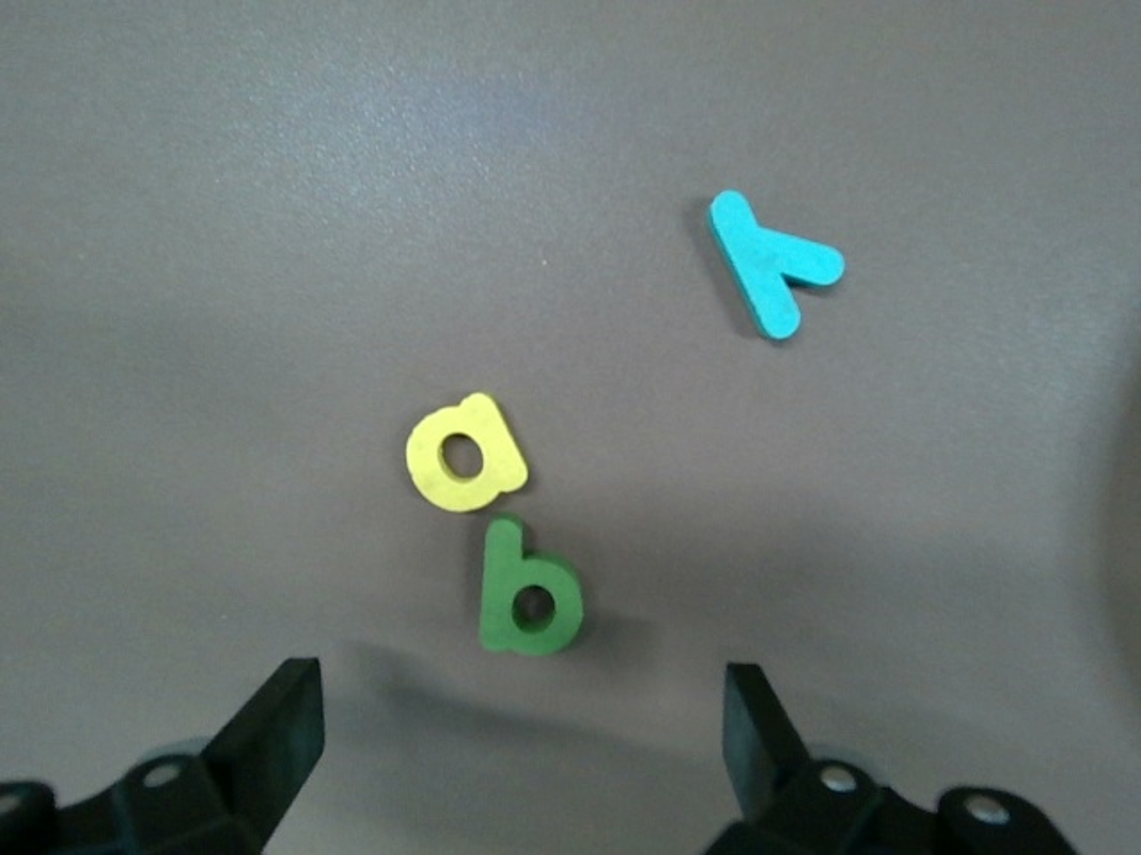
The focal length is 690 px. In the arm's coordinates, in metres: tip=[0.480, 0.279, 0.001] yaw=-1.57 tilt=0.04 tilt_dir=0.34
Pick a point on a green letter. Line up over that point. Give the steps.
Green letter: at (528, 597)
Going straight down, the gripper lands at: (531, 666)
Error right in the picture: about 0.000 m
Error up in the picture: about 0.018 m
Picture right, in the arm's axes = (cos(yaw), sin(yaw)) = (cos(-1.57), sin(-1.57)) = (0.001, -1.000)
Picture up, in the arm's axes = (-sin(yaw), cos(yaw)) = (1.000, 0.001)
Move = error right * picture right + error up * picture up = 0.000 * (0.001, -1.000) + 0.018 * (1.000, 0.001) = (0.018, 0.000) m
Goal = tip + move = (0.480, 0.279) + (0.018, 0.000) = (0.498, 0.279) m
Distance to move = sqrt(0.018^2 + 0.000^2) = 0.018 m
Lined up to begin with (within 0.02 m)? 0.018 < 0.02, so yes
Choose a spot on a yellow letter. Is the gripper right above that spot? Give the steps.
Yellow letter: at (464, 453)
Going straight down, the gripper lands at: (531, 666)
Error right in the picture: about -0.015 m
Error up in the picture: about 0.054 m
Picture right, in the arm's axes = (cos(yaw), sin(yaw)) = (cos(-1.57), sin(-1.57)) = (0.001, -1.000)
Picture up, in the arm's axes = (-sin(yaw), cos(yaw)) = (1.000, 0.001)
Move = error right * picture right + error up * picture up = -0.015 * (0.001, -1.000) + 0.054 * (1.000, 0.001) = (0.054, 0.015) m
Goal = tip + move = (0.480, 0.279) + (0.054, 0.015) = (0.534, 0.294) m
Distance to move = sqrt(0.054^2 + 0.015^2) = 0.056 m
Lined up (within 0.02 m)? 0.056 >= 0.02, so no
